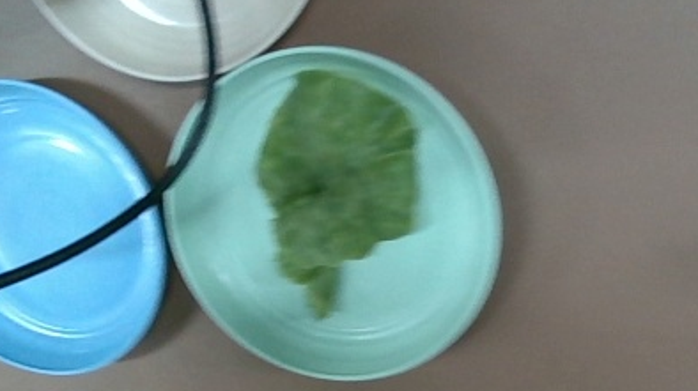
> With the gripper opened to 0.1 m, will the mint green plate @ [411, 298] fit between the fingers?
no
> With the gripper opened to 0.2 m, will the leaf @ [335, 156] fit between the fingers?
yes
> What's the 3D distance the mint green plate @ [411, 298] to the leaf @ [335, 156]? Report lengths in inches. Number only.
3.7
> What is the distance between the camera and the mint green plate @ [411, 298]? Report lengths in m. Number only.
0.398
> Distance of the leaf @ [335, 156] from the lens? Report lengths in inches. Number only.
14.9
